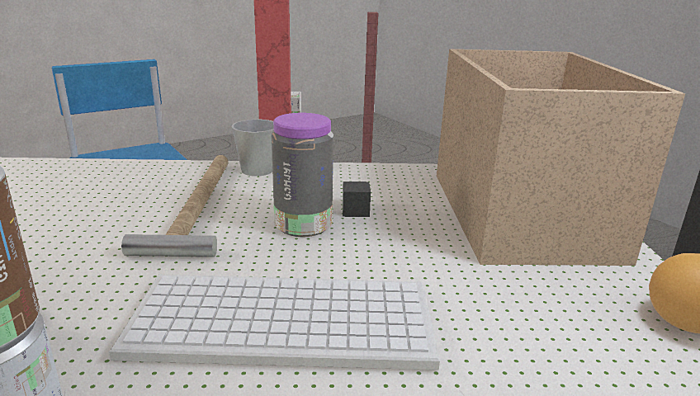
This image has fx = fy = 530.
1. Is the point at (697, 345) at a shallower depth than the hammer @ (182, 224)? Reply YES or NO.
YES
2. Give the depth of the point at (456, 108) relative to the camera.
~0.788m
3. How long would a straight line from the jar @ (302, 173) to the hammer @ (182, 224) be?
~0.172m
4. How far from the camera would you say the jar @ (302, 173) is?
~0.668m
